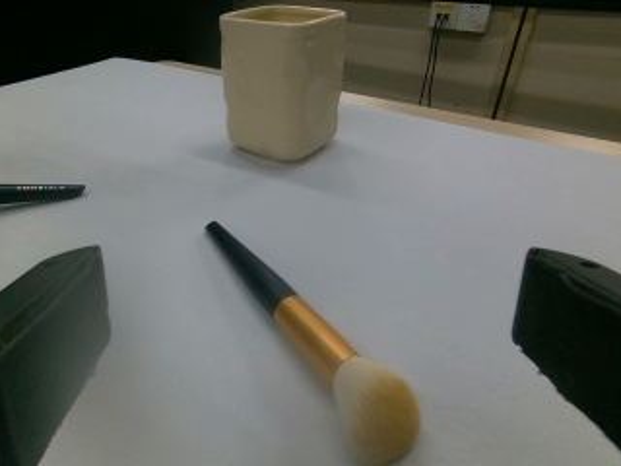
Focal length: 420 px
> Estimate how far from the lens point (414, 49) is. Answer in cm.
Approx. 143.0 cm
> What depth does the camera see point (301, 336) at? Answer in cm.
Approx. 18.4 cm
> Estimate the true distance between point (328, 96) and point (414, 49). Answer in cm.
Approx. 123.5 cm
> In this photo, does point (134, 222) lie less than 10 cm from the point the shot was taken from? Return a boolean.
False
